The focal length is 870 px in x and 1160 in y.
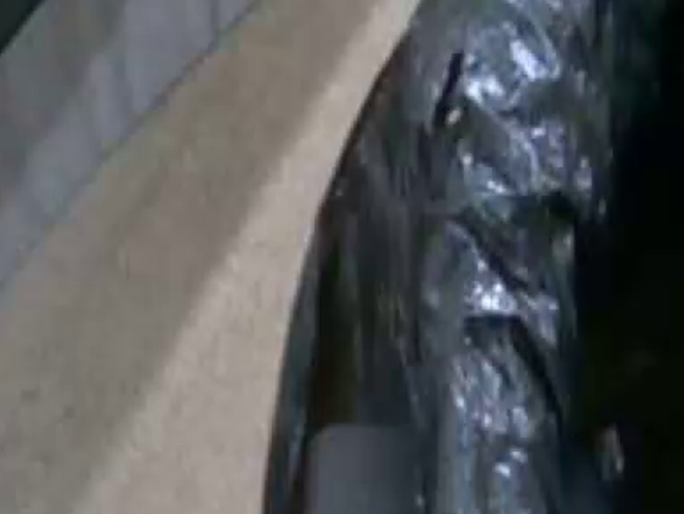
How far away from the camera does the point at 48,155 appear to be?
2.021 feet

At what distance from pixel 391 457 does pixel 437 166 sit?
0.03 metres

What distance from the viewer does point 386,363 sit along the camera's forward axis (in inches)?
4.73

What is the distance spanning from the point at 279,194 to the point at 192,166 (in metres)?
0.07

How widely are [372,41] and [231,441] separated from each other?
30.9 cm

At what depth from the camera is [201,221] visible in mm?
641

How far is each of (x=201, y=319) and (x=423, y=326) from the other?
1.628 feet

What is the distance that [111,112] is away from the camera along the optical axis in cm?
65.8

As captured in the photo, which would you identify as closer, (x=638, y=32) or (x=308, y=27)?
(x=638, y=32)

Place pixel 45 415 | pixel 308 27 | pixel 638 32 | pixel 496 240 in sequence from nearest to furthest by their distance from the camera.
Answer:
pixel 496 240 → pixel 638 32 → pixel 45 415 → pixel 308 27

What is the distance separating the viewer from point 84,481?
52.6 centimetres

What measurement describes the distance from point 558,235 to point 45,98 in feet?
1.77

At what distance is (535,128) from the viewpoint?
0.374 feet

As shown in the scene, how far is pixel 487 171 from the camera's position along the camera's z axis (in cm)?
11.2

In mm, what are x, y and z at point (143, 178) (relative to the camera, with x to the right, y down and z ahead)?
(-148, -42, 664)

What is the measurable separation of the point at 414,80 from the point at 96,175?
0.57m

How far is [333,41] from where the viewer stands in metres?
0.74

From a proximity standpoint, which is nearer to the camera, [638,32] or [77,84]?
[638,32]

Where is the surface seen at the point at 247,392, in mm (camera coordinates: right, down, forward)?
(-60, 66, 558)

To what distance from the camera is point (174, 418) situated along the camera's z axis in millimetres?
549

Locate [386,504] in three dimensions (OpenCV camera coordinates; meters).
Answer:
(0.006, 0.023, 0.105)

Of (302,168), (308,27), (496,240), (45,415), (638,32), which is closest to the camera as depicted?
(496,240)
